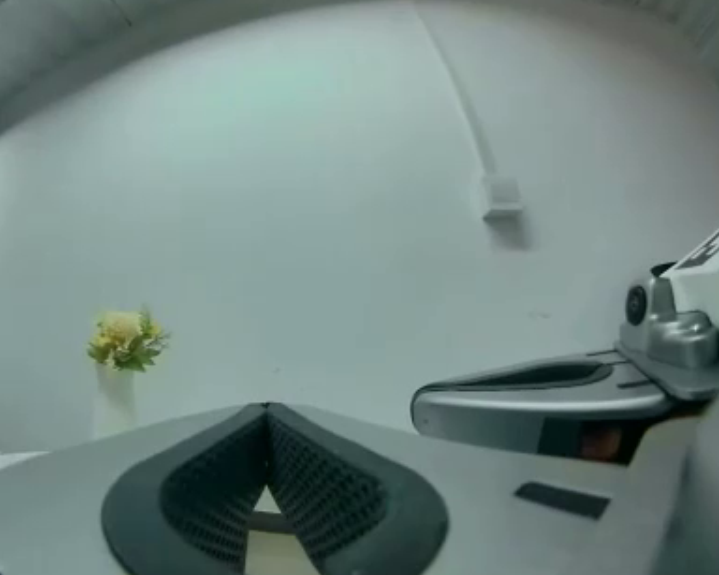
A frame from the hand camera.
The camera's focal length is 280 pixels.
How far off is the white wall seen at (377, 167) from whoever took this picture? Roughly is fine. Maybe 667 millimeters.
How far off is the point at (279, 336) from the white wall seen at (377, 167)? Roughly is fine. The distance is about 458 millimeters.
Estimate depth: the point at (90, 300). Roughly is fine. Roughly 575 millimeters from the viewpoint.
Next, the distance between the point at (386, 347) and the point at (392, 193). Roughly is fine. It comes to 344 millimeters.
